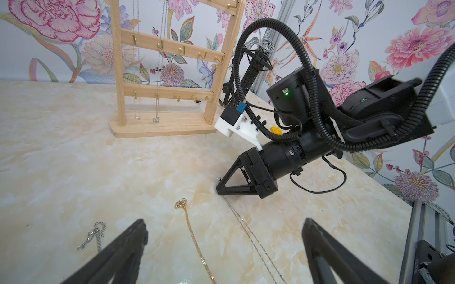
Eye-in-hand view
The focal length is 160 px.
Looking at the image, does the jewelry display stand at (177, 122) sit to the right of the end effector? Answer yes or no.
no
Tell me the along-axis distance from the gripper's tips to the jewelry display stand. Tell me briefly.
Around 31.8 centimetres forward.
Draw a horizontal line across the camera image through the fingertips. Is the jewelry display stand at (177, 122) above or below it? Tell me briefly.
The jewelry display stand at (177, 122) appears above the fingertips in the camera image.
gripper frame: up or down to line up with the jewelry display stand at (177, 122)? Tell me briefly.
Go down.
